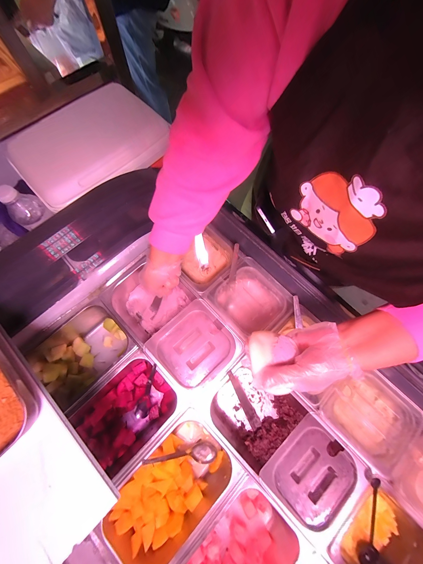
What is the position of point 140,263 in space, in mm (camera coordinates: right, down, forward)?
(-172, -45, 526)

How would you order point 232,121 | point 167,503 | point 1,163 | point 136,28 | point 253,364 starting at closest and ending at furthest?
point 232,121, point 253,364, point 167,503, point 1,163, point 136,28

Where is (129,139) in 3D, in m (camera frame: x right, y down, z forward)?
(-0.167, -0.293, 0.443)

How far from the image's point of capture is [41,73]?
0.735 meters

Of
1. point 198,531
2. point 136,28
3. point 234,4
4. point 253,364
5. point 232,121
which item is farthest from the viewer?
point 136,28

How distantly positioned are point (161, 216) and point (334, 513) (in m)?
0.626

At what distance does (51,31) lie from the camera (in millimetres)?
831

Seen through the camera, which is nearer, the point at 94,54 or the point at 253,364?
the point at 253,364

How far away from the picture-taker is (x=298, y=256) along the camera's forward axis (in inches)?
18.44

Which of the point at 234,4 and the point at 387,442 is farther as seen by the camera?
the point at 387,442

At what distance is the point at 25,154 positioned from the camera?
16.10 inches

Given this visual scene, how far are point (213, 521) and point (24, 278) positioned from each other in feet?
1.803

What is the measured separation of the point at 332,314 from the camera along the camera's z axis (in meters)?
0.490

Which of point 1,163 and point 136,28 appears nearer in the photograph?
point 1,163

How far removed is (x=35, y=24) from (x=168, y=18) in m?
1.788

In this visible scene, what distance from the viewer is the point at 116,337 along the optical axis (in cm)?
55.3

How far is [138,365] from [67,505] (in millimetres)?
260

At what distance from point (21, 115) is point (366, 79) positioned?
65.2cm

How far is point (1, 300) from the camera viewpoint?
372 mm

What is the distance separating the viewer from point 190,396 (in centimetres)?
45.1

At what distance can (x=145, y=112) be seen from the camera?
46.6cm

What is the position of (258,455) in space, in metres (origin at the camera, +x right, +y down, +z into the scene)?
(0.103, 0.383, 0.478)

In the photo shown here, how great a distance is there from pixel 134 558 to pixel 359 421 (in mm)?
516
